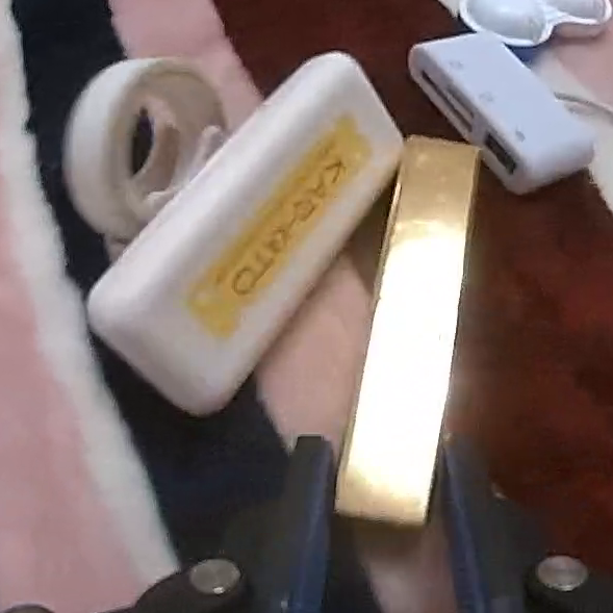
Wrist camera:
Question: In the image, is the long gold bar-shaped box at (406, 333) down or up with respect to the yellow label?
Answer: Down.

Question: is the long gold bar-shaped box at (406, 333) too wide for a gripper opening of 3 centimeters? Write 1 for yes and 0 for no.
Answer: 0

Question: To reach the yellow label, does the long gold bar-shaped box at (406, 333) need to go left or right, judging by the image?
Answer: Left.

